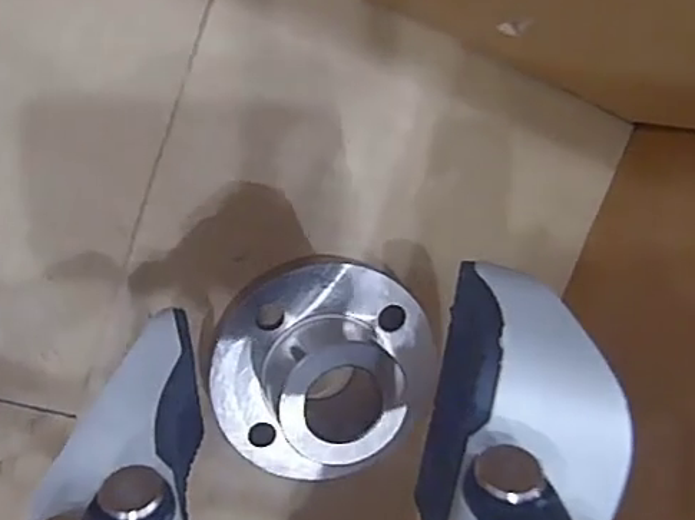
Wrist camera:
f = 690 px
- Estimate the camera's range to the round metal flange near (268, 378).
- Approx. 16.0 centimetres
- Width across the round metal flange near (268, 378), please.
- Approx. 5.5 centimetres
